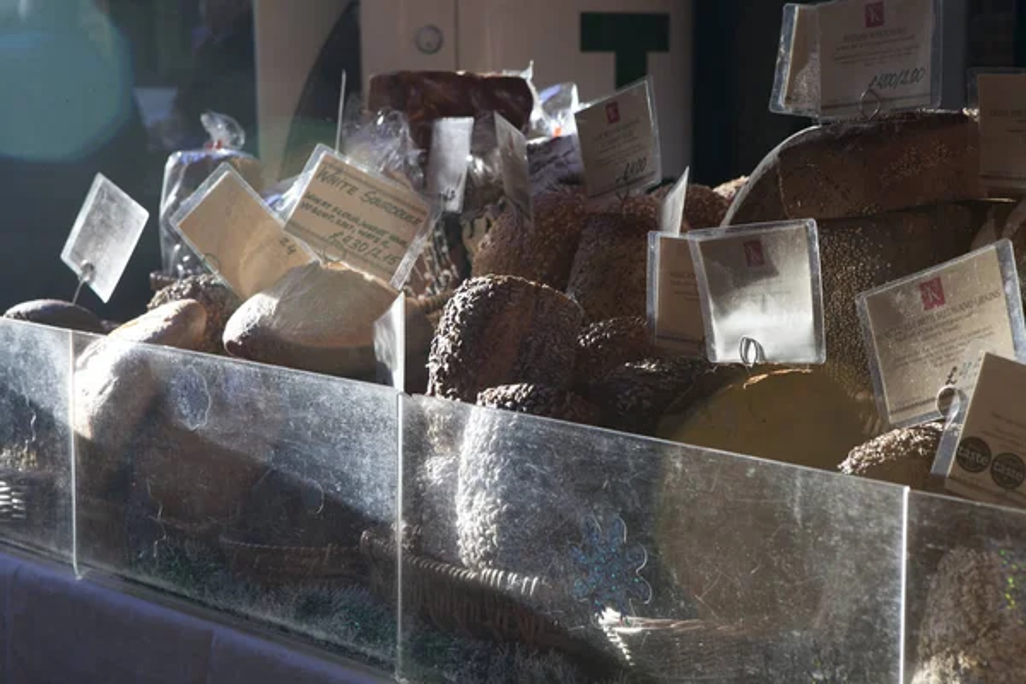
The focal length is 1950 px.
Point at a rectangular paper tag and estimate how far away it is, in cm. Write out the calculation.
Location: (359, 218)
Opposite edges: (301, 182), (418, 253)
Span in pixels = sqrt((418 - 301)**2 + (253 - 182)**2) = 137 px
True span ~ 14.8 cm
Distance from the camera = focal length * true span / span in pixels = 1950 * 14.8 / 137 = 210.7 cm
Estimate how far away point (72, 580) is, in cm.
191.1
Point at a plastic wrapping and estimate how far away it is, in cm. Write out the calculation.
Location: (195, 176)
Opposite edges: (165, 272), (231, 118)
Span in pixels = sqrt((231 - 165)**2 + (272 - 118)**2) = 168 px
True span ~ 21.7 cm
Distance from the camera = focal length * true span / span in pixels = 1950 * 21.7 / 168 = 251.9 cm
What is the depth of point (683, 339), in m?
1.825
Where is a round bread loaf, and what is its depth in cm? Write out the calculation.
Location: (503, 337)
Opposite edges: (430, 359), (582, 313)
Span in pixels = sqrt((582 - 430)**2 + (359 - 313)**2) = 159 px
True span ~ 14.5 cm
Distance from the camera = focal length * true span / span in pixels = 1950 * 14.5 / 159 = 177.8 cm
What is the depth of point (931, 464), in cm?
150.6
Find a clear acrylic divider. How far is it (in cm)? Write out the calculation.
Location: (238, 489)
Opposite edges: (74, 394), (392, 592)
Span in pixels = sqrt((392 - 74)**2 + (592 - 394)**2) = 375 px
True span ~ 34.0 cm
Distance from the camera = focal length * true span / span in pixels = 1950 * 34.0 / 375 = 176.8 cm
